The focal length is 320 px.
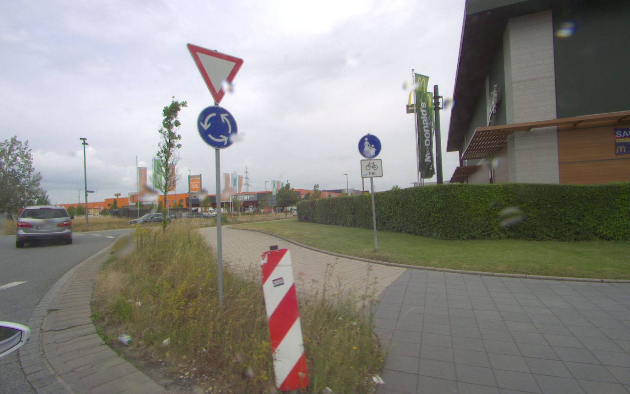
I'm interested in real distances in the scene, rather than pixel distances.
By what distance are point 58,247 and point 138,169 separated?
39270 mm

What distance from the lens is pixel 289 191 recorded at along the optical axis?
46971 mm

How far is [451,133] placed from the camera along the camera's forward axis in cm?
3709

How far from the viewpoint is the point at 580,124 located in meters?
13.3

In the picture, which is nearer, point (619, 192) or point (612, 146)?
point (619, 192)

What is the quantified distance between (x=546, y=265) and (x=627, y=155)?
10.8 m

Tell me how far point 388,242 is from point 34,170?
1961 inches

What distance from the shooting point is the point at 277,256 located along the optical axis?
334 inches

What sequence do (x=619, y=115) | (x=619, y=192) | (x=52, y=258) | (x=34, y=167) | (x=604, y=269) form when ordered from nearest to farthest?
(x=604, y=269) → (x=619, y=192) → (x=52, y=258) → (x=619, y=115) → (x=34, y=167)

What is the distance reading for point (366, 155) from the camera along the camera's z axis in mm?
8087

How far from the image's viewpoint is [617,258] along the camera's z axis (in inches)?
258

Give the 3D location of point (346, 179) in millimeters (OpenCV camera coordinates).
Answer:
(782, -572, 8169)

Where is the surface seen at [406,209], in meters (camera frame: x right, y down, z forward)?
(3.35, 0.22, 11.90)

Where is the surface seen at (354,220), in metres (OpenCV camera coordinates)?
(1.97, 0.83, 16.38)

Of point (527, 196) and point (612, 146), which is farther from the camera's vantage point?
point (612, 146)

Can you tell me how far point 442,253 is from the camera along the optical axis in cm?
776

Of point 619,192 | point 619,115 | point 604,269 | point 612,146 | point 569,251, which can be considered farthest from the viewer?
point 612,146

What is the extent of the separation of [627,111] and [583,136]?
1.60 meters

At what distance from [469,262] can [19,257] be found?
1226cm

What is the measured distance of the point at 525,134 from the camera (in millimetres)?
13967

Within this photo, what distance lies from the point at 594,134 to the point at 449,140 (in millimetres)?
29228

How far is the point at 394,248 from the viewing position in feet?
29.3

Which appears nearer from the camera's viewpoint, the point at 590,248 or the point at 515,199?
the point at 590,248
